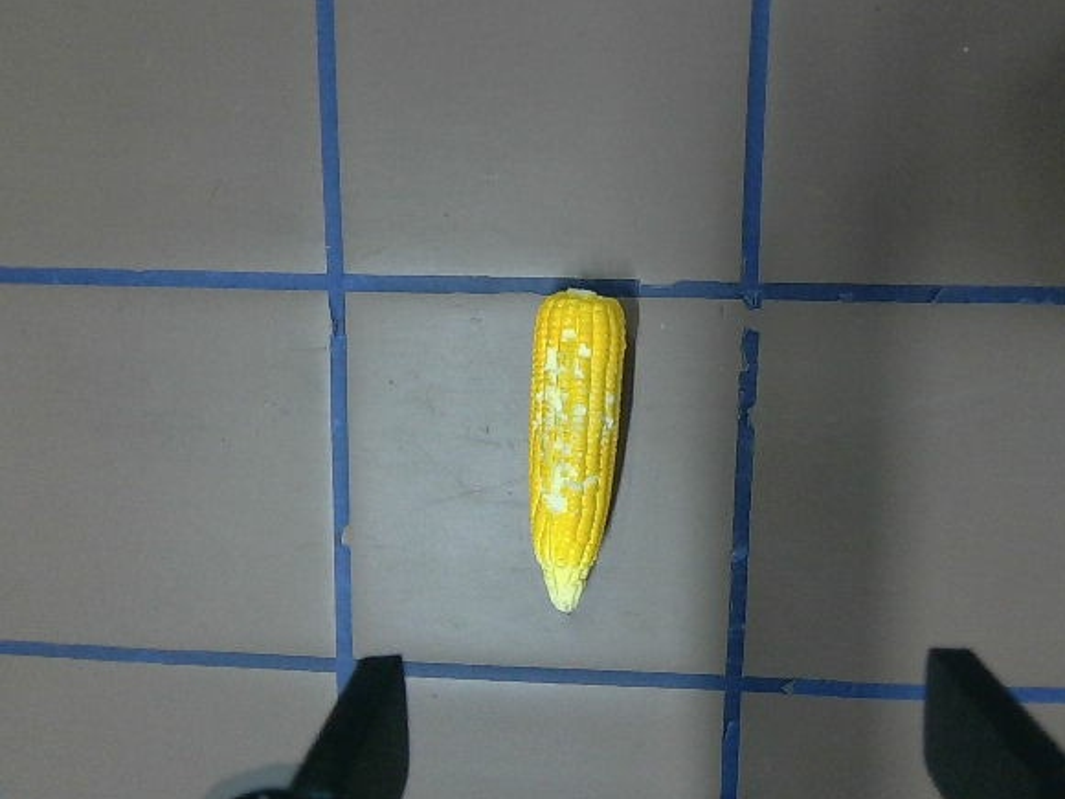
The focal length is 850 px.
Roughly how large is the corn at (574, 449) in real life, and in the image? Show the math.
Physical size ≈ 18.6 cm
Opposite edges: (568, 611), (580, 291)
Size in the image = sqrt((580 - 568)^2 + (611 - 291)^2) = 320 px
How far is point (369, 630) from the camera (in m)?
0.53
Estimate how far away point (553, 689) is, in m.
0.53
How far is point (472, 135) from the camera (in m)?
0.48
